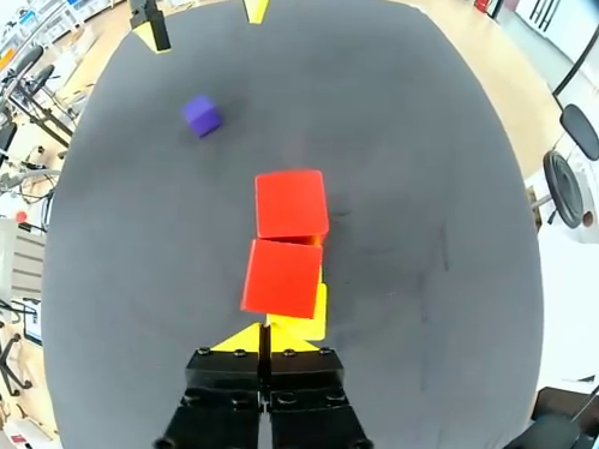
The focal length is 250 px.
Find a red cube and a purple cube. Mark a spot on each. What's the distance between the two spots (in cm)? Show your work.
Red cube: at (283, 269), depth ≈ 10.3 cm
Purple cube: at (201, 113), depth ≈ 23.6 cm
Gap across the image ≈ 16.1 cm
Depth gap = 23.6 - 10.3 = 13.3 cm
Total distance = sqrt(gap across the image^2 + depth gap^2) = sqrt(16.1^2 + 13.3^2) = 20.9 cm
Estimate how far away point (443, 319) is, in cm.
19.4
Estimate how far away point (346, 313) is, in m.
0.21
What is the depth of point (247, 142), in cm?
25.6
